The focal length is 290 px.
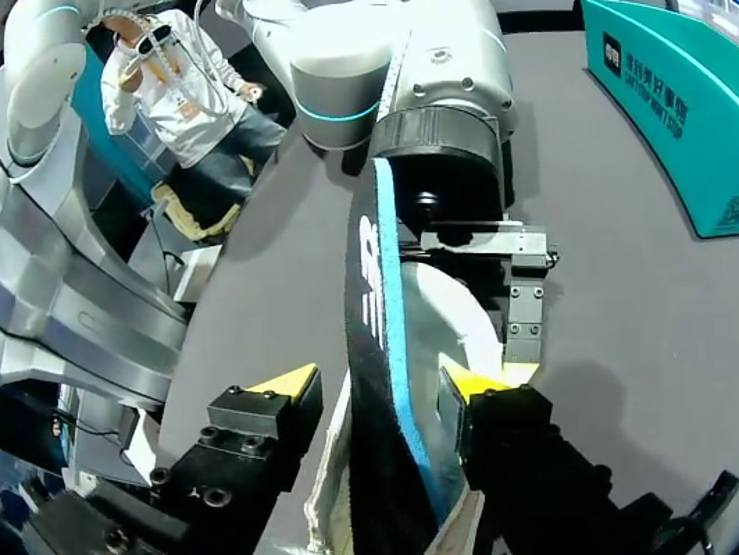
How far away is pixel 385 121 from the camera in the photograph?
0.13m

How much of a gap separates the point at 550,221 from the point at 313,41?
268 millimetres

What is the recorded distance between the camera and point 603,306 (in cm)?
17.2

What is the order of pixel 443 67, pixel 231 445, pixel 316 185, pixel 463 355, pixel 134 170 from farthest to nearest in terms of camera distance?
pixel 134 170 > pixel 316 185 > pixel 443 67 > pixel 463 355 > pixel 231 445

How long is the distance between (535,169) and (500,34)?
0.15m

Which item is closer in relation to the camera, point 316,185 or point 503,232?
point 503,232

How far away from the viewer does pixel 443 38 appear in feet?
0.53

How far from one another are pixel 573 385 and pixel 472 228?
0.13m

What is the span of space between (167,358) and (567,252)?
776 millimetres

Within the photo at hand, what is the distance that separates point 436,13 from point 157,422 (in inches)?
41.14

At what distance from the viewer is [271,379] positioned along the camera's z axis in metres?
0.27

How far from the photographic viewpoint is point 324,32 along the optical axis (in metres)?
0.19

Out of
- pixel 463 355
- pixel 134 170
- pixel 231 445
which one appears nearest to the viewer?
pixel 231 445

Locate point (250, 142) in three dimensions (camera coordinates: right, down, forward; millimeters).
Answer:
(-519, -574, 1107)

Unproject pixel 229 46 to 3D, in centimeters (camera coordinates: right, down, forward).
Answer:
(-128.8, -203.3, 181.6)

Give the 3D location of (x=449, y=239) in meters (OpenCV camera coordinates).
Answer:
(0.045, -0.021, 0.163)

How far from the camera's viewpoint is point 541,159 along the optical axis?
0.862ft

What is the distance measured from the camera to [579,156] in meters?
0.24

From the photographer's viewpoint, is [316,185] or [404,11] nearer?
[404,11]

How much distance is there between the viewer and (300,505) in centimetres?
19.1

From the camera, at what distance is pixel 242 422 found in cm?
7.7

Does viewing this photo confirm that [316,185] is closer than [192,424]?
No

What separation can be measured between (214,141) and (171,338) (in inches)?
33.30
